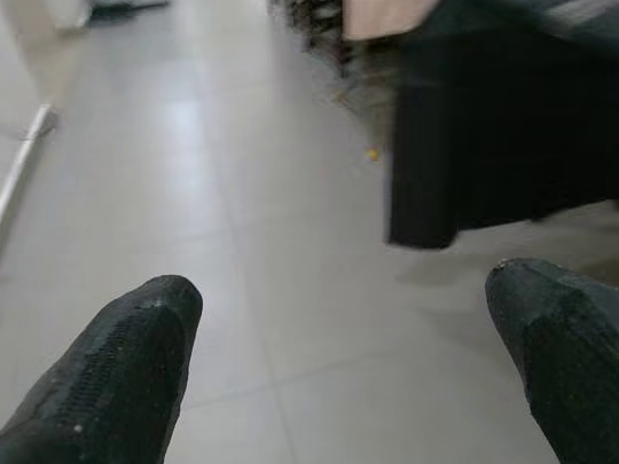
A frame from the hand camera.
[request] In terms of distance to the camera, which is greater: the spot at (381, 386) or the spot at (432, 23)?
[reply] The spot at (381, 386)
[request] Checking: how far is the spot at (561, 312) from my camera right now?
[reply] 7.4cm
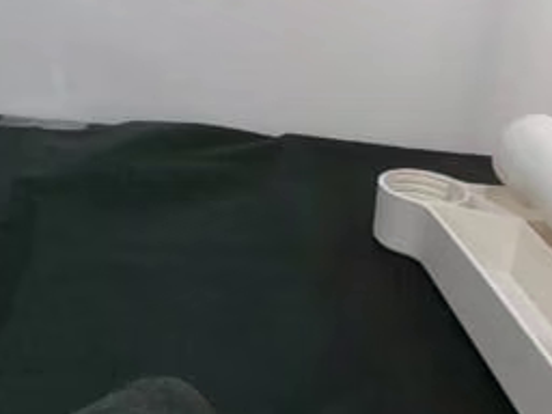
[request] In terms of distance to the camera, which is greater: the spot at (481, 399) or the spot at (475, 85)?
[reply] The spot at (475, 85)
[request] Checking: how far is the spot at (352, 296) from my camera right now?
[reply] 42.0cm
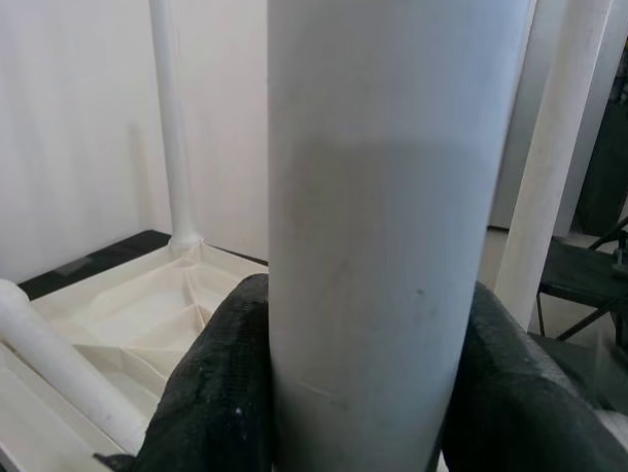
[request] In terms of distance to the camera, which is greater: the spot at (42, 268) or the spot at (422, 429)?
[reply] The spot at (42, 268)
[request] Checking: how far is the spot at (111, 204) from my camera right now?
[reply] 69.7cm
